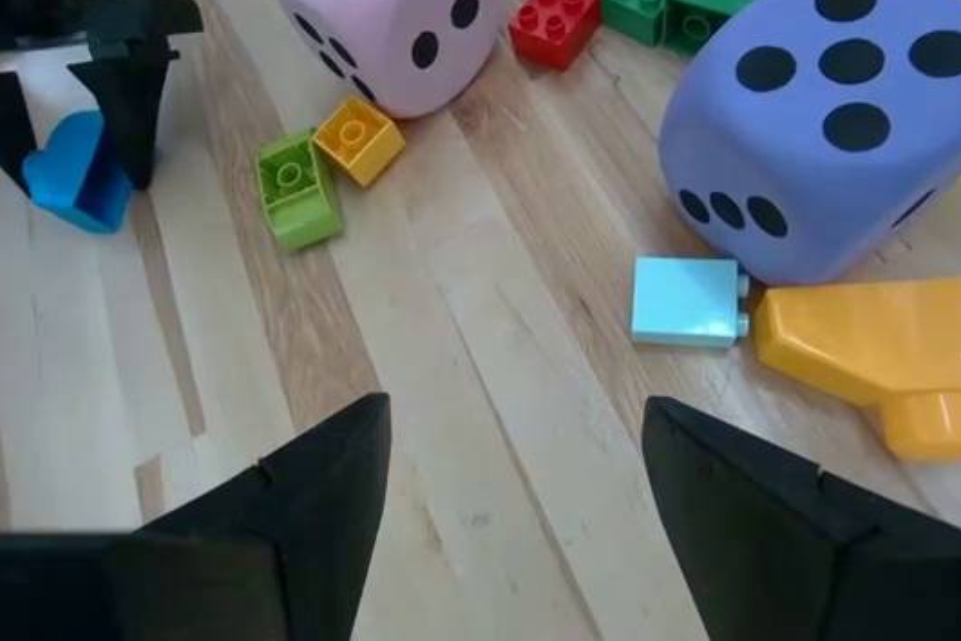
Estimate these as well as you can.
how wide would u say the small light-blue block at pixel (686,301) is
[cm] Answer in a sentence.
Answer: The estimated width of the small light-blue block at pixel (686,301) is 4.4 cm.
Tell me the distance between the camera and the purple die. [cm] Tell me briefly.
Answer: The camera depth at the purple die is 17.1 cm.
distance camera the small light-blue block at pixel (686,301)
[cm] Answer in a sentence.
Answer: Along the camera's viewing axis, the small light-blue block at pixel (686,301) is 22.9 cm out.
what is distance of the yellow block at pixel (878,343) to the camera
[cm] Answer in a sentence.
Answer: The image puts the yellow block at pixel (878,343) at a depth of 19.3 cm.
